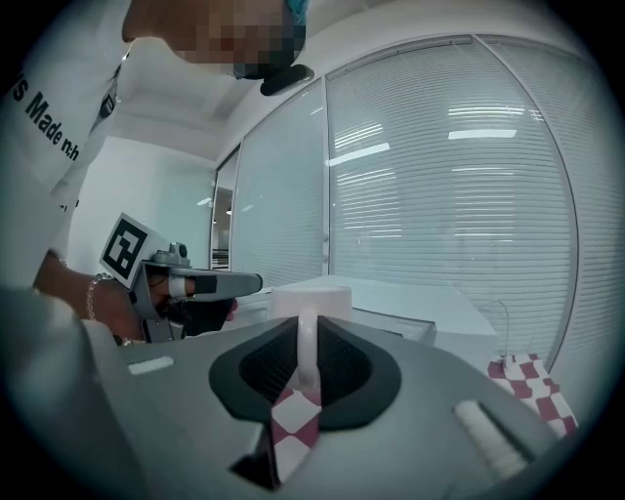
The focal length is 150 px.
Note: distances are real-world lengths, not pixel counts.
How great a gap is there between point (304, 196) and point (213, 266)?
2.29 metres

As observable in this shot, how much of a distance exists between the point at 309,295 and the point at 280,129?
148.3cm

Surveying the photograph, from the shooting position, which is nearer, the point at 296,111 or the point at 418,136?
the point at 418,136

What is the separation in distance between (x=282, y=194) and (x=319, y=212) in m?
0.37

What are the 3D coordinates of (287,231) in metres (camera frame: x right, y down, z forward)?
(-0.167, -0.104, 0.942)

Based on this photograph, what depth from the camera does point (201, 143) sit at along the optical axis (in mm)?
1989

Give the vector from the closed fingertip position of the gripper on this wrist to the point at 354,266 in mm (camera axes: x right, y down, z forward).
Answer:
(206, 34, 580)

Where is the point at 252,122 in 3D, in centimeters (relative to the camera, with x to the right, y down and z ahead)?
(-76.3, -157.4, 143.9)

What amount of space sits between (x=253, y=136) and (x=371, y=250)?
5.840 feet

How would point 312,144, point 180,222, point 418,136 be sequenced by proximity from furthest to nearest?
point 180,222 → point 312,144 → point 418,136

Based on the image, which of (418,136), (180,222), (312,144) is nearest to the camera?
(418,136)

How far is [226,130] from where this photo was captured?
2.09 meters

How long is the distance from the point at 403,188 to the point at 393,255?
289 mm

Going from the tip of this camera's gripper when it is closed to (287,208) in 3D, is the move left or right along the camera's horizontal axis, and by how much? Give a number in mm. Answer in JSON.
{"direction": "left", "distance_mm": 164}

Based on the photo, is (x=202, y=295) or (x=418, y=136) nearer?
(x=202, y=295)

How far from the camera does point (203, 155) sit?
2045 mm

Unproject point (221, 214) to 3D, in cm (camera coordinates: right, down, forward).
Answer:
(-155.9, -57.0, 222.8)

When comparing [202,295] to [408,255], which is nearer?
[202,295]

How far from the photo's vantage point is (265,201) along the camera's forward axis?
3.694 feet

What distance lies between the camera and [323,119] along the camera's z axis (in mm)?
810

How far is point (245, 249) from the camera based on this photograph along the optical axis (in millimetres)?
1292

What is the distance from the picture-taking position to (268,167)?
1.14 m

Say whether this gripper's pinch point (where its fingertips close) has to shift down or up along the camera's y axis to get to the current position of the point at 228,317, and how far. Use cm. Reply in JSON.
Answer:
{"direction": "down", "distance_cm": 3.9}

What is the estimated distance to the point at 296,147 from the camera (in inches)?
37.23

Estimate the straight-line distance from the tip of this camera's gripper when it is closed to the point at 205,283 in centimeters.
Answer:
10.0

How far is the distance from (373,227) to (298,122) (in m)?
1.03

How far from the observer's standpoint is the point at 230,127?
1.93m
